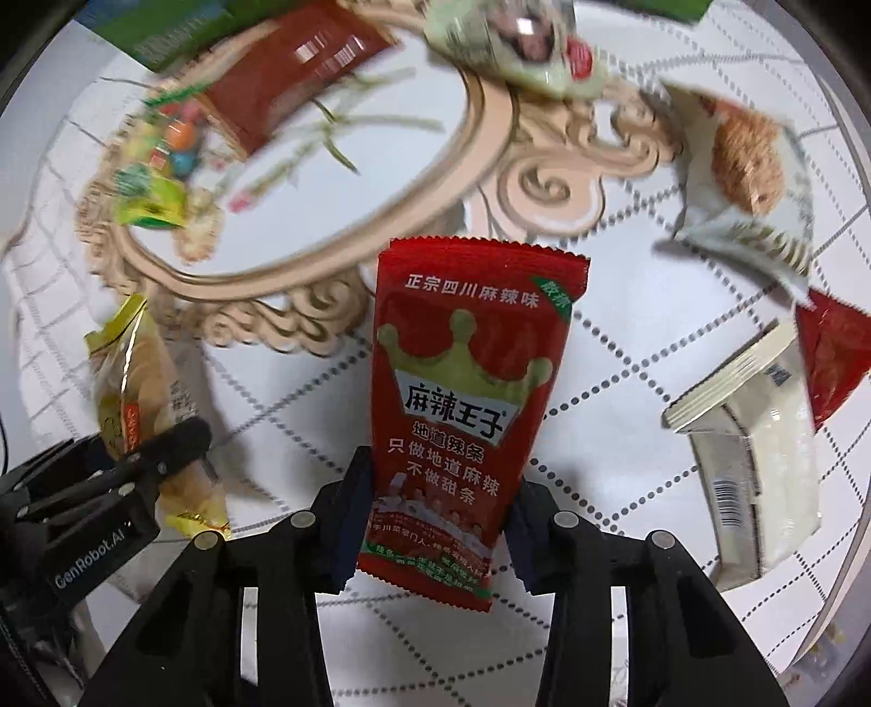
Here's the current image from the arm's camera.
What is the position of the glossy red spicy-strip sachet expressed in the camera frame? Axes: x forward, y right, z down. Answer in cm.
(8.1, 0.6, 0.8)

